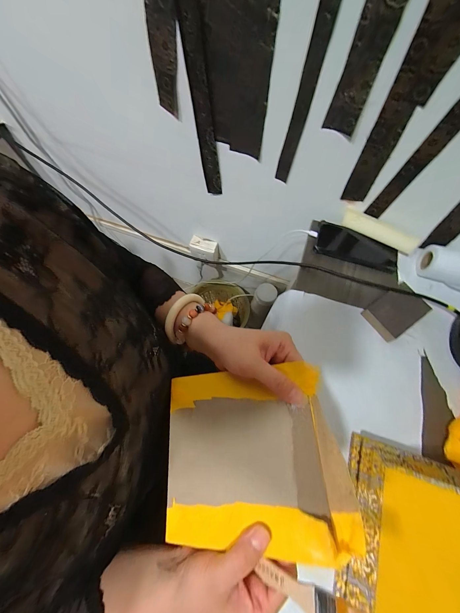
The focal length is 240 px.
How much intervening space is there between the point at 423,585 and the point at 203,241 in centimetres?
79.2

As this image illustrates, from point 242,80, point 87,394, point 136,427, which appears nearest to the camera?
point 87,394

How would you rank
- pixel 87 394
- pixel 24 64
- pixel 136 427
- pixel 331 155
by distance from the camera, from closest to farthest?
pixel 87 394 → pixel 136 427 → pixel 331 155 → pixel 24 64

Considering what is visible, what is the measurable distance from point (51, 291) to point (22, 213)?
63mm

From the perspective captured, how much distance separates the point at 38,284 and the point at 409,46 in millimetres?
474

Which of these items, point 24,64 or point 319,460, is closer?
point 319,460

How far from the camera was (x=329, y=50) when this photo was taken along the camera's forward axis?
302 millimetres

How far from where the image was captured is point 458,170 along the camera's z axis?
372 mm

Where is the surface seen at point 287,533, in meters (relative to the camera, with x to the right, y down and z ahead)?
(0.051, 0.200, 0.209)

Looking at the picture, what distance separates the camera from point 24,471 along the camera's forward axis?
16.4cm

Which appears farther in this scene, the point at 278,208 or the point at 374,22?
the point at 278,208

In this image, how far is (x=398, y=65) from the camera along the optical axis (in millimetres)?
297

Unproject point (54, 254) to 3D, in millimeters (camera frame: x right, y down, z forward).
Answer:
(-147, -43, 198)

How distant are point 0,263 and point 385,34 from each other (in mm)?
461

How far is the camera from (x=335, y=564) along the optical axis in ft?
0.619

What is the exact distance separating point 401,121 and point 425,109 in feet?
0.090

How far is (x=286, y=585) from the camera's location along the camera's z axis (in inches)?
8.20

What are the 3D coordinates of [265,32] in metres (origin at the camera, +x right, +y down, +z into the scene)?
(0.047, -0.362, 0.313)

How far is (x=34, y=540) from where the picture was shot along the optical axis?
17.5 cm

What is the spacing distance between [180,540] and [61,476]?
0.141 m

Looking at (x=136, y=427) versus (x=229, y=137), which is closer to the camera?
(x=136, y=427)

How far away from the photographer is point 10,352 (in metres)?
0.159

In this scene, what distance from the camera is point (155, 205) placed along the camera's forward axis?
73.7 centimetres
